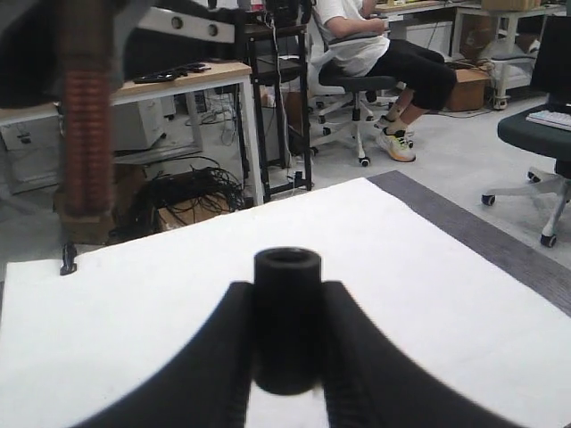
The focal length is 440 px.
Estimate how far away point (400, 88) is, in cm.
271.9
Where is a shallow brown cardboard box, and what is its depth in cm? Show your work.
Position in the image: (467, 97)
Edges: (464, 110), (471, 70)
Apparent span = sqrt((471 - 464)**2 + (110 - 70)**2) = 41 px
Real span ~ 28.2 cm
Depth = focal length * real span / apparent span = 440 * 28.2 / 41 = 302.6 cm
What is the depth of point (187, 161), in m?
2.82
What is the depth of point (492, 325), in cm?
48.1
